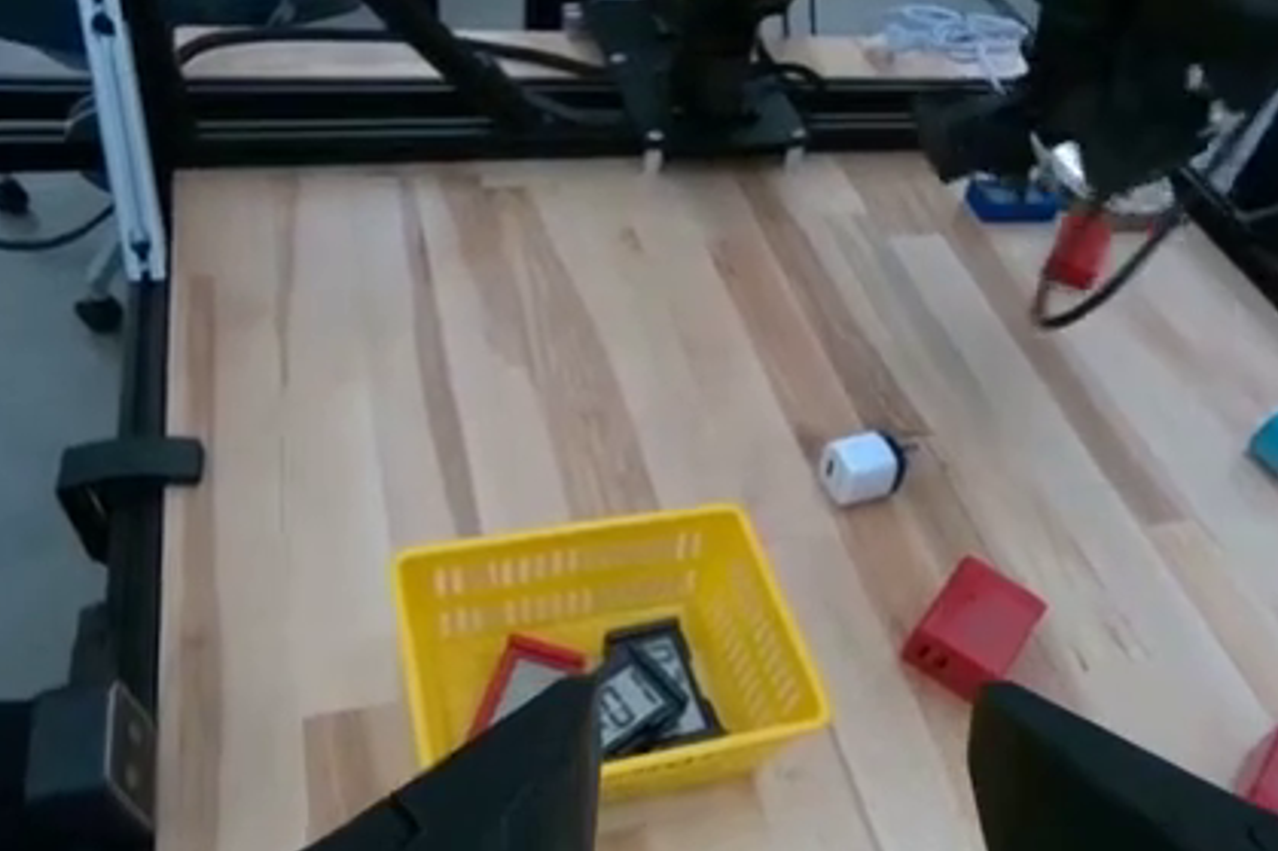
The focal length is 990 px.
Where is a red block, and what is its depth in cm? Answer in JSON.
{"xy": [983, 617], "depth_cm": 45.5}
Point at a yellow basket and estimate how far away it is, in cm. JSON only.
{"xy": [568, 581], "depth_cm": 43.2}
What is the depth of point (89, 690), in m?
0.34
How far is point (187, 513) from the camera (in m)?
0.46
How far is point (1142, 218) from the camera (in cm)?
73.2
